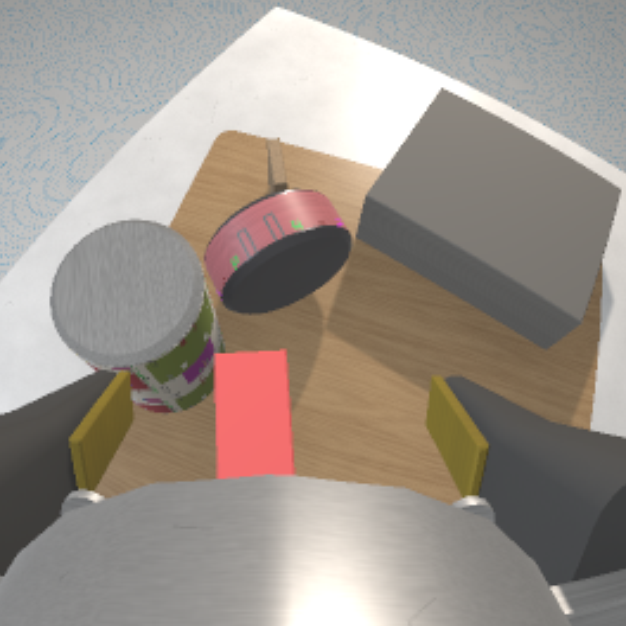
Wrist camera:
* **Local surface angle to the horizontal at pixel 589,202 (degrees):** 0 deg
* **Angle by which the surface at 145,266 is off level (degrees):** 0 deg
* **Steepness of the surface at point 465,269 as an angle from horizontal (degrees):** 89 deg
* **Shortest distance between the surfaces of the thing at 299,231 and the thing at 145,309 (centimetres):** 0.6 centimeters
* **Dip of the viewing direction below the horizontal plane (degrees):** 68 deg
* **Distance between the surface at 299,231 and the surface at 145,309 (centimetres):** 9.1 centimeters
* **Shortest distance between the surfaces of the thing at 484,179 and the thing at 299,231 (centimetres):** 2.2 centimeters
